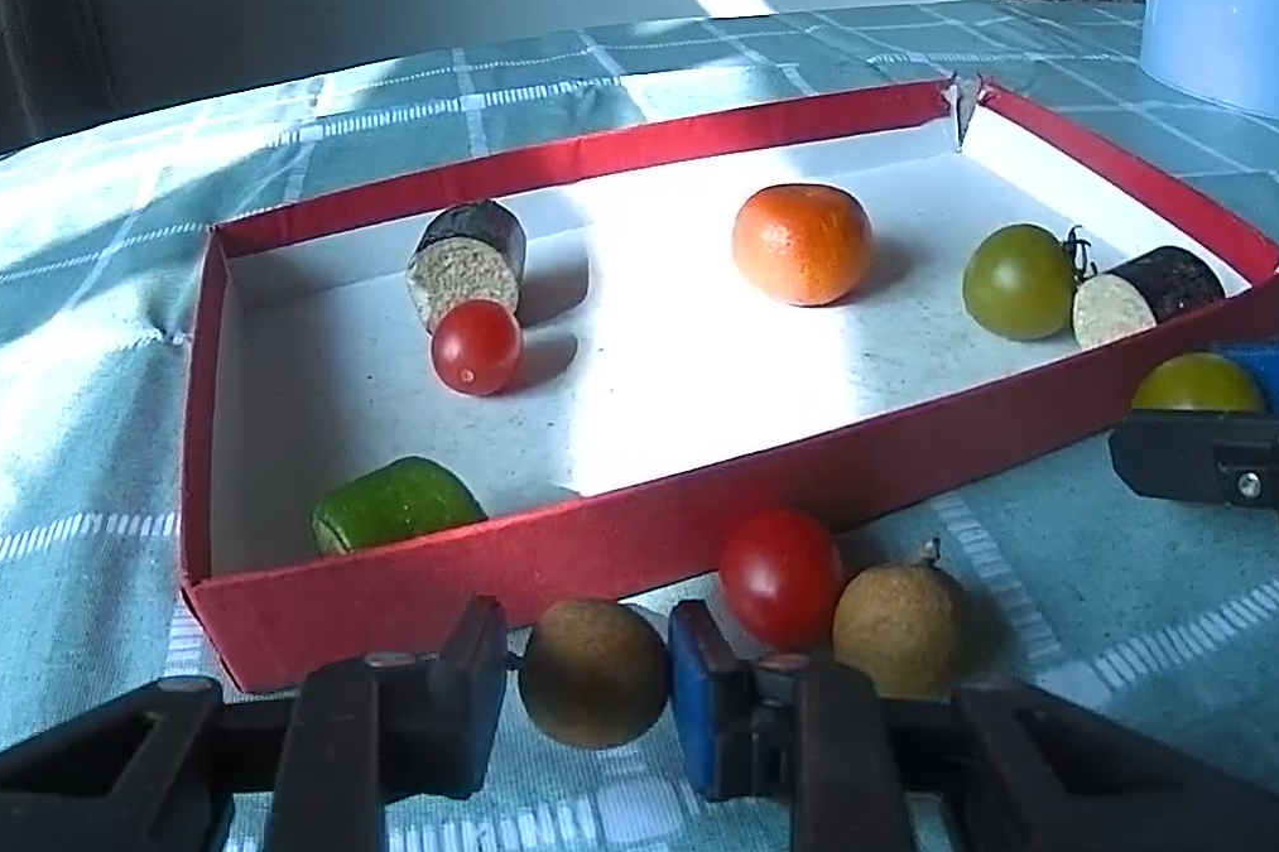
Question: Across, is the small red tomato at (474, 346) bigger than 0.04 m?
Answer: No.

Question: Find which of the brown round fruit at (592, 675) and the green tomato at (1020, 272) lies farther from the camera.
Answer: The green tomato.

Question: i need the depth for the small red tomato at (474, 346)
(in metres) A rough figure will do.
Answer: 0.25 m.

